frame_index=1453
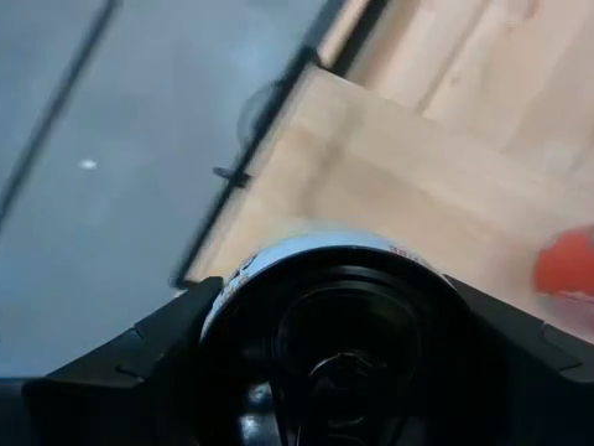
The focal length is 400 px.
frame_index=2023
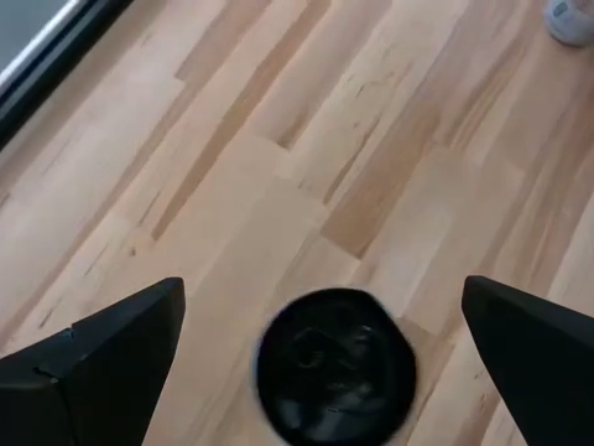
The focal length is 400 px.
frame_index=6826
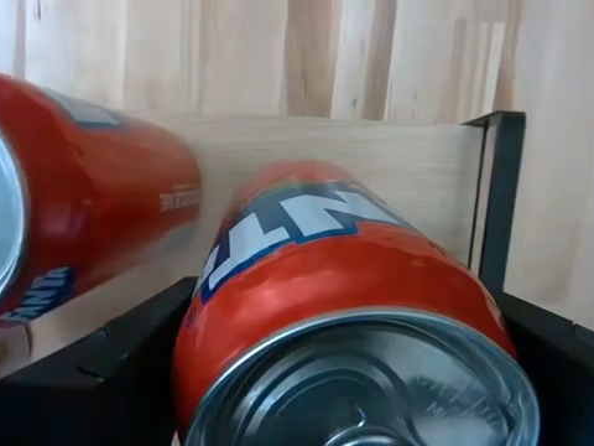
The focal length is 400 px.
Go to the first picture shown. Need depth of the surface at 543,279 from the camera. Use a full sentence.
Measured from the camera, the surface at 543,279 is 245 millimeters away.

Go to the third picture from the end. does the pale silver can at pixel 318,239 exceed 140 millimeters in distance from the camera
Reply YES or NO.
NO.

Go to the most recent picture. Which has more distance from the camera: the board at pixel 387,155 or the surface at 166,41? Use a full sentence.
Depth comparison of the surface at 166,41 and the board at pixel 387,155: the farther is the surface at 166,41.

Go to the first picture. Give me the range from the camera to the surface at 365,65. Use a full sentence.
Looking through the camera, the surface at 365,65 is about 455 millimeters away.

